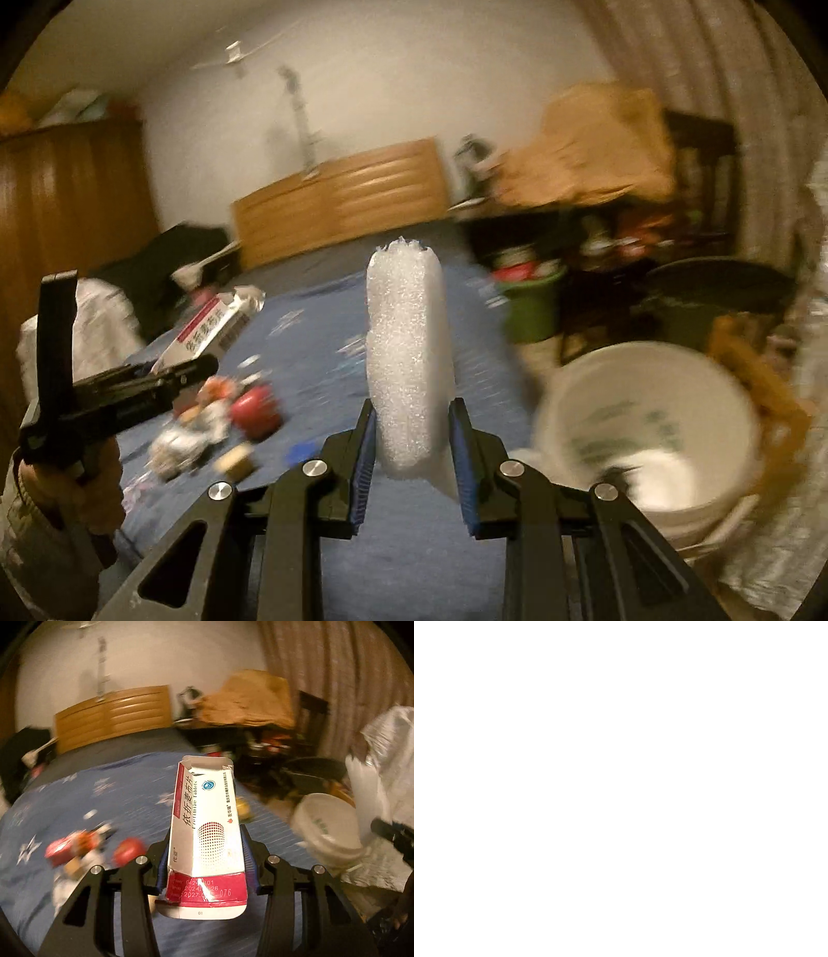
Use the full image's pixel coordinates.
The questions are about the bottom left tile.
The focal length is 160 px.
Give the 3D distance separating the blue bedspread seen at [78, 802] and point [307, 877].
A) 1.416 m
B) 0.710 m
C) 2.821 m
Answer:
B) 0.710 m
What's the camera's distance to point [235, 721]?
A) 0.866 m
B) 0.570 m
C) 0.375 m
D) 1.317 m
Answer:
D) 1.317 m
Estimate the camera's range to point [222, 819].
A) 0.037 m
B) 0.119 m
C) 0.066 m
Answer:
B) 0.119 m
